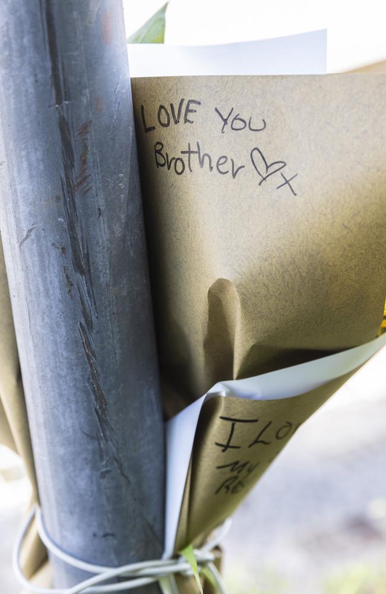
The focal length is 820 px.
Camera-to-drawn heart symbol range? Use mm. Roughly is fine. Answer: 688 millimeters.
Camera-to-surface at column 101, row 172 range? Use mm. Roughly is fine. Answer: 699 millimeters.
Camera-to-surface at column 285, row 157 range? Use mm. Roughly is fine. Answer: 682 millimeters.
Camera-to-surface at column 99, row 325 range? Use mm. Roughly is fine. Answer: 733 millimeters.
